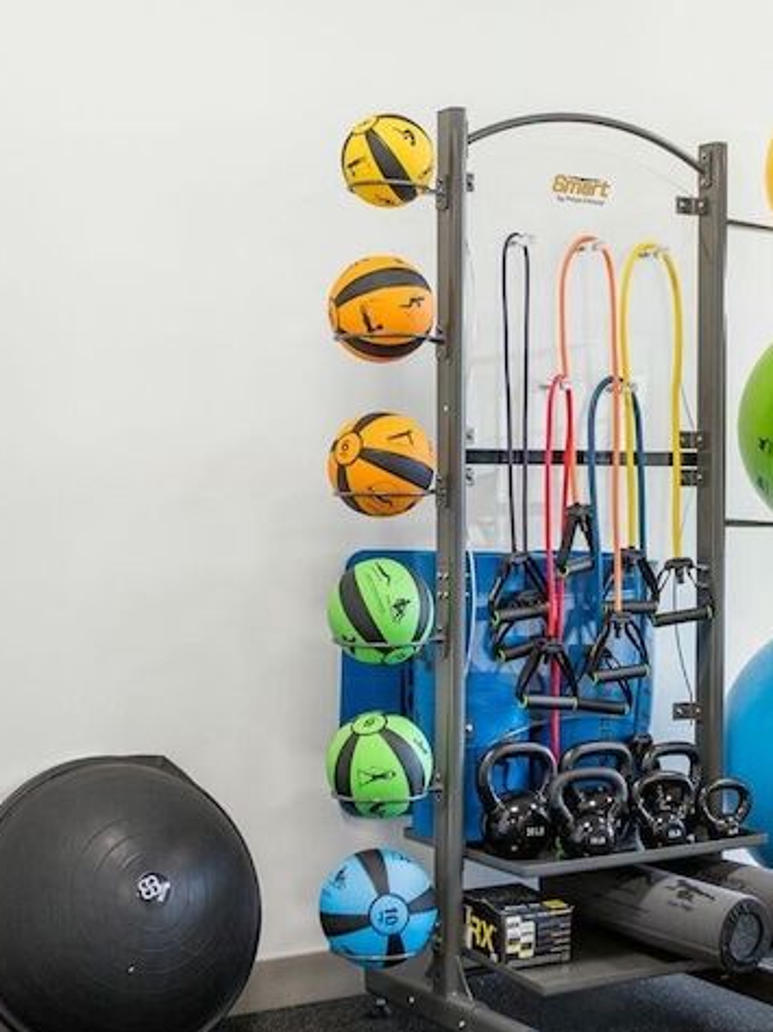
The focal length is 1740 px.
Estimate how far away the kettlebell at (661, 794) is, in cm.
371.5
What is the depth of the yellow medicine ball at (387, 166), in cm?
343.1
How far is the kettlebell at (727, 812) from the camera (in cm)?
381.4
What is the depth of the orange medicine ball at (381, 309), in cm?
340.5
